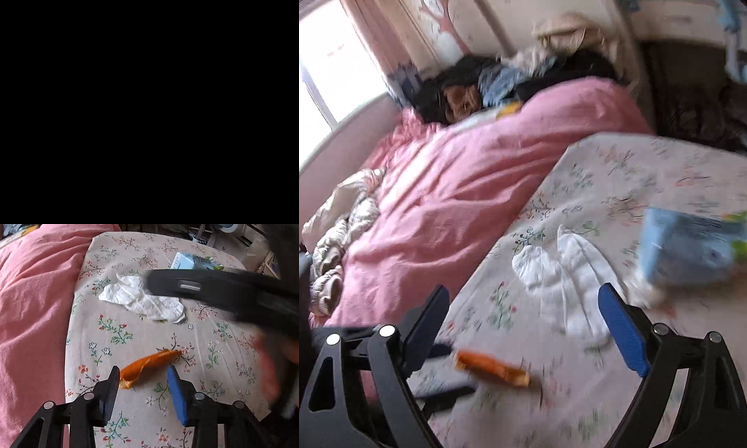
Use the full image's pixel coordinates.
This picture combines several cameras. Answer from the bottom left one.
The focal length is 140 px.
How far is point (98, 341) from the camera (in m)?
0.166
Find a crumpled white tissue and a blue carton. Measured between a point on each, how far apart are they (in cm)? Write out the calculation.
Crumpled white tissue: pixel (143, 298), depth ≈ 20.5 cm
Blue carton: pixel (189, 261), depth ≈ 19.1 cm
Gap in the image plane ≈ 9.5 cm
Depth gap = 20.5 - 19.1 = 1.4 cm
Total distance = √(gap in the image plane² + depth gap²) = √(9.5² + 1.4²) = 9.6 cm
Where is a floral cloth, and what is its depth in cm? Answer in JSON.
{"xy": [121, 332], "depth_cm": 17.8}
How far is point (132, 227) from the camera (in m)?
0.987
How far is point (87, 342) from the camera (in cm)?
16.3
